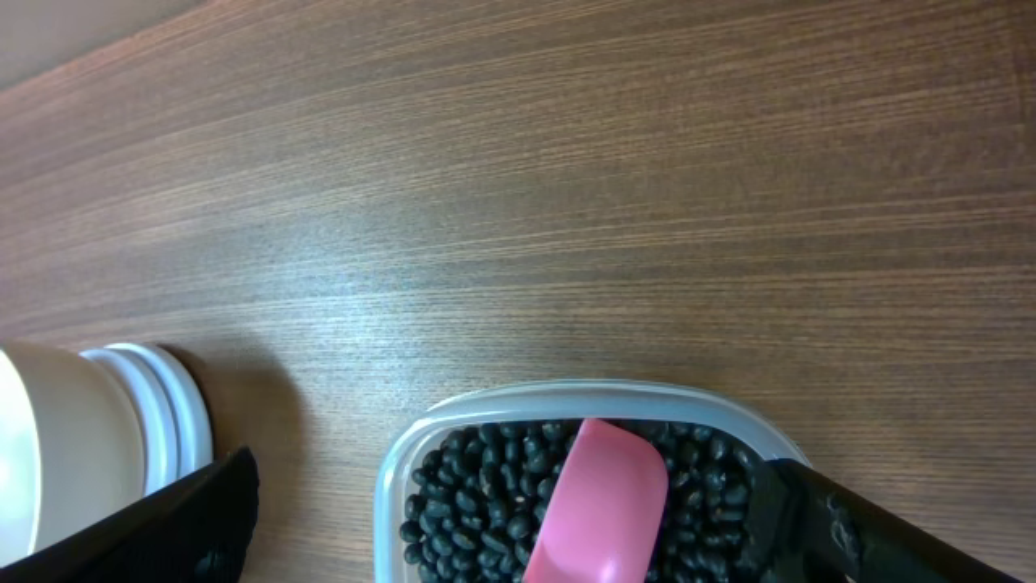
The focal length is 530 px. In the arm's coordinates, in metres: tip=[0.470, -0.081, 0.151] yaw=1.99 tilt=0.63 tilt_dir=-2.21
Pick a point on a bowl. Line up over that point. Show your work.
Bowl: at (556, 399)
Going straight down, the gripper lands at: (604, 420)
Gap right in the picture ≈ -0.016 m
Gap up in the picture ≈ 0.007 m
Picture right, in the arm's axes = (cos(yaw), sin(yaw)) = (cos(1.99), sin(1.99)) = (-0.407, 0.913)
Picture up, in the arm's axes = (-sin(yaw), cos(yaw)) = (-0.913, -0.407)
Move = gap right × picture right + gap up × picture up = -0.016 × (-0.407, 0.913) + 0.007 × (-0.913, -0.407) = (0.000, -0.017) m
New position = tip + move = (0.470, -0.081) + (0.000, -0.017) = (0.470, -0.098) m
Length of the move = √(0.000² + (-0.017)²) = 0.017 m
Lined up already (within 0.02 m)? 0.017 < 0.02, so yes
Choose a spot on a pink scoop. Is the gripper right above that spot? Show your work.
Pink scoop: at (599, 531)
Going straight down, the gripper lands at: (604, 420)
Gap right in the picture ≈ 0.001 m
Gap up in the picture ≈ -0.033 m
Picture right, in the arm's axes = (cos(yaw), sin(yaw)) = (cos(1.99), sin(1.99)) = (-0.407, 0.913)
Picture up, in the arm's axes = (-sin(yaw), cos(yaw)) = (-0.913, -0.407)
Move = gap right × picture right + gap up × picture up = 0.001 × (-0.407, 0.913) + (-0.033) × (-0.913, -0.407) = (0.030, 0.014) m
New position = tip + move = (0.470, -0.081) + (0.030, 0.014) = (0.500, -0.067) m
Length of the move = √(0.030² + 0.014²) = 0.033 m
Lined up (within 0.02 m)? 0.033 ≥ 0.02, so no
